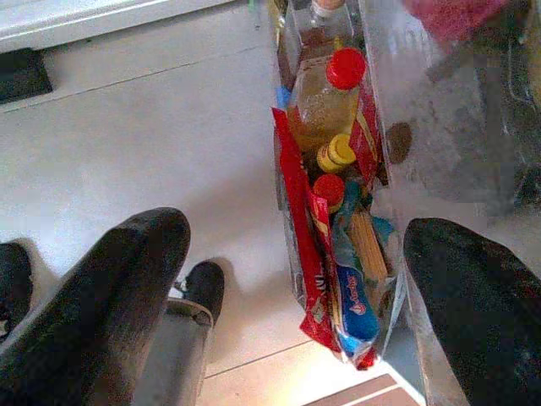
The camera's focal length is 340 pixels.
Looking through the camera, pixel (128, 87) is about 62 centimetres away.
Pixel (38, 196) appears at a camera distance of 61 centimetres.
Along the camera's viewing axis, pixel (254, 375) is 66 centimetres out.
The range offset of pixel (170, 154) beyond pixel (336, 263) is 27 centimetres.
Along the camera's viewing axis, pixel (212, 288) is 61 centimetres out.
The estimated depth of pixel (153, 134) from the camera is 62 centimetres.
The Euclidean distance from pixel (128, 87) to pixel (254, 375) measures 59 centimetres.
